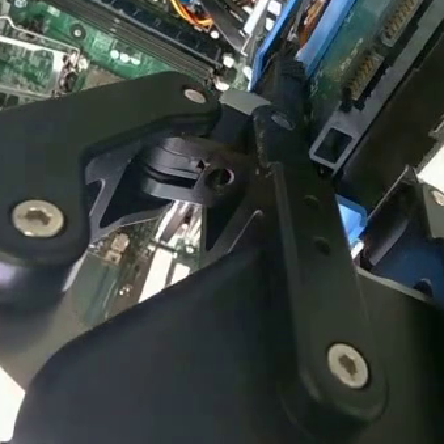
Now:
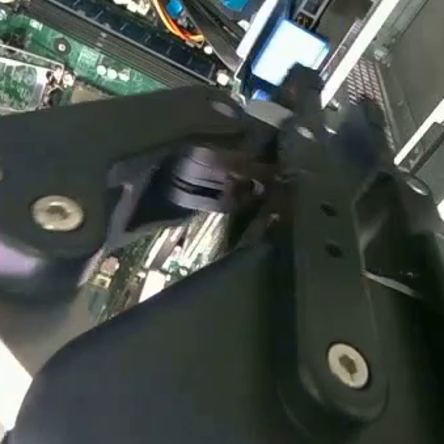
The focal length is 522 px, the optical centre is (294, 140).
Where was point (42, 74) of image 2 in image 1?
[59, 58]
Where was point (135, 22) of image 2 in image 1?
[146, 9]
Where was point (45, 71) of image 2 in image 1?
[61, 55]
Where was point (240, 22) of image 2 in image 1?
[244, 7]
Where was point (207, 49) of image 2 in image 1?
[214, 33]
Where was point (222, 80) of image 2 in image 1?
[227, 63]
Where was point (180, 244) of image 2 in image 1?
[186, 221]
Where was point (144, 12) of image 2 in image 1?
out of view
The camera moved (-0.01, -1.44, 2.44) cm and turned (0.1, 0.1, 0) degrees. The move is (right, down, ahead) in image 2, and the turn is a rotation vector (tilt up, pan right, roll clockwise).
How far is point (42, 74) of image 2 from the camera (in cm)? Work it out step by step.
In image 1: (59, 58)
Lens distortion: small
Without the rotation = (59, 58) rotated by (-0.1, -0.1, 0) degrees = (58, 59)
Shift in x = 58 − 42 = 16 px
Pixels from centre = 58 − 294 = -236 px
Depth = (focal length × move right − pixels from centre × move ahead) ÷ shift = (522 × (-0.01) − (-236) × 2.44) ÷ 16 = (-5.22 − (-575.84)) ÷ 16 = 570.62 ÷ 16 = 35.7 cm
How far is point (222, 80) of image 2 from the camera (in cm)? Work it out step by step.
In image 1: (227, 63)
Lens distortion: small
Without the rotation = (227, 63) rotated by (-0.1, -0.1, 0) degrees = (226, 64)
Shift in y = 64 − 80 = -16 px
Pixels from centre = 64 − 140 = -76 px
Depth = (focal length × move down − pixels from centre × move ahead) ÷ shift = (522 × (-1.44) − (-76) × 2.44) ÷ (-16) = (-751.68 − (-185.44)) ÷ (-16) = -566.24 ÷ (-16) = 35.4 cm
